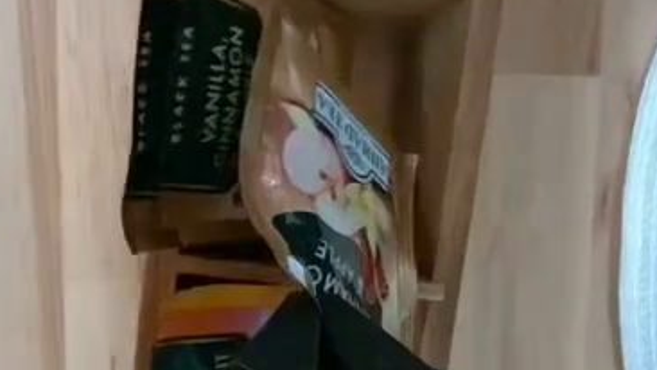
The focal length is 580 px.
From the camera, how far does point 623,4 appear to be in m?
0.211

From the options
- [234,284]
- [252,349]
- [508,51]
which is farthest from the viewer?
[508,51]

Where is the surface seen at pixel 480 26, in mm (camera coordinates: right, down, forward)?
(37, -39, 151)

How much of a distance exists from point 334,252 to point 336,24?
80 mm

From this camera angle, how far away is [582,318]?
0.212 m

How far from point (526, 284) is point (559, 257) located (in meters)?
0.015

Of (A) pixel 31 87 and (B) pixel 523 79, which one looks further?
(B) pixel 523 79

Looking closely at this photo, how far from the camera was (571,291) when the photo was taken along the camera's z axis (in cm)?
21.1

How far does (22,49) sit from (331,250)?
124 mm

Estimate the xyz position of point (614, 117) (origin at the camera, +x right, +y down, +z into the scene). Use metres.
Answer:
(0.098, -0.023, 0.212)

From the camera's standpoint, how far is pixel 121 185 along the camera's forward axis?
180mm

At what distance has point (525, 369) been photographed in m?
0.209

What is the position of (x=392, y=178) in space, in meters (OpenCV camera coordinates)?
(0.016, -0.001, 0.151)

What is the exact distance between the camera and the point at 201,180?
12.8cm

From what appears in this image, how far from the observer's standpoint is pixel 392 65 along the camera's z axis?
18.2cm

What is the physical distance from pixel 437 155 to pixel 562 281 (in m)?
0.087

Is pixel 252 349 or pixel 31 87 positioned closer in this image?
pixel 252 349

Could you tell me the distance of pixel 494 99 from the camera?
0.203m

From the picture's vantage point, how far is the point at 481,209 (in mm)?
204

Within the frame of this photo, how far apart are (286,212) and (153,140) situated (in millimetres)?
31

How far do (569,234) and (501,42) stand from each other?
0.070m

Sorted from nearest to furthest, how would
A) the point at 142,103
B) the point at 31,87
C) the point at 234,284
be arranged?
1. the point at 142,103
2. the point at 234,284
3. the point at 31,87
